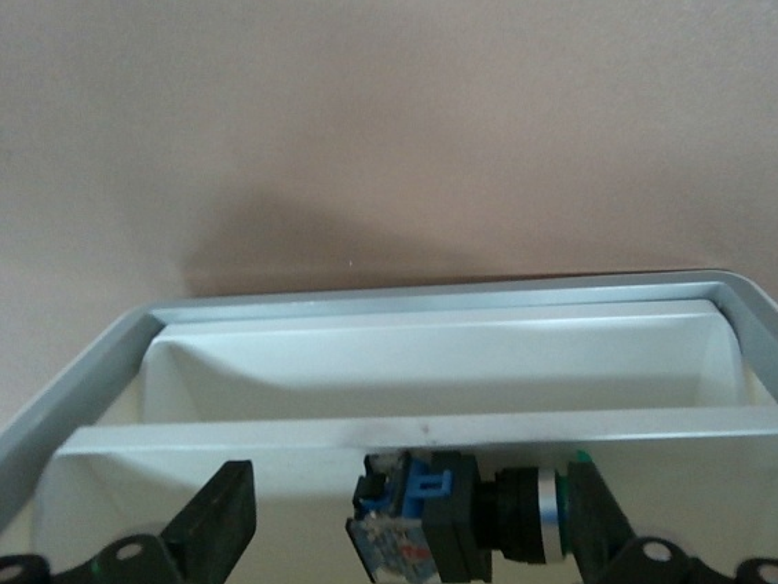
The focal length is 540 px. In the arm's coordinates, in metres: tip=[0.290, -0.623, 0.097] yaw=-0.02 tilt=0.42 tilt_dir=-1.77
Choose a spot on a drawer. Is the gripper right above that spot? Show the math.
Drawer: at (441, 368)
Spot straight below the gripper: (411, 492)
Gap right in the image ≈ 0.002 m
Gap up in the image ≈ -0.016 m (as if seen from straight overhead; perspective puts the point's pixel above the landing spot)
Image right, in the arm's axes = (cos(yaw), sin(yaw)) = (cos(-0.02), sin(-0.02)) = (1.000, -0.020)
Image up, in the arm's axes = (-sin(yaw), cos(yaw)) = (0.020, 1.000)
Move = gap right * image right + gap up * image up = 0.002 * (1.000, -0.020) + (-0.016) * (0.020, 1.000) = (0.002, -0.016) m
Target = tip + move = (0.290, -0.623) + (0.002, -0.016) = (0.292, -0.639) m
Distance to move = sqrt(0.002^2 + (-0.016)^2) = 0.016 m
Lined up (within 0.02 m)? 0.016 < 0.02, so yes
